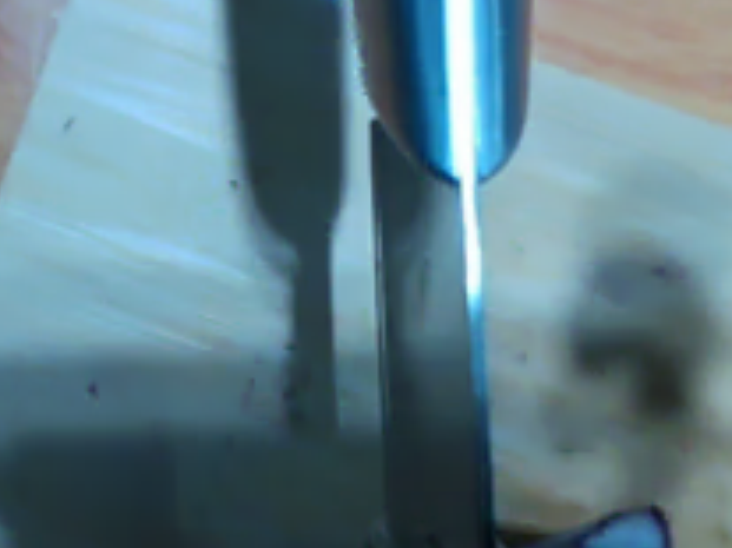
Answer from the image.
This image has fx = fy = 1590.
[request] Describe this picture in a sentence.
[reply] A close-up shows a shiny metallic part with a rounded end and a long, straight grey strip below it, over a pale surface with dark shadows, a blurry dark smudge to the right and wood-like tan areas in the upper corners.
[request] At what distance from the camera does the spot at pixel [164, 153] appear, in centimetres? Roughly is fine.
[reply] Around 29 centimeters.
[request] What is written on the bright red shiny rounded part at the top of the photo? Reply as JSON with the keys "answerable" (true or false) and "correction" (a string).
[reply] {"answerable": false, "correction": "The shiny rounded part at the top is blue and silvery, not red, and no writing can be seen on it."}
[request] Find the distance between the spot at pixel [104, 125] and the camera. Use centimetres. Roughly is fine.
[reply] Around 29 centimeters.
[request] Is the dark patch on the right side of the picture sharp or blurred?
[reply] It is blurred, with soft, smudgy edges.
[request] Please report the distance between the lens and the point at pixel [178, 298]. Use centimetres. Roughly is fine.
[reply] Around 29 centimeters.
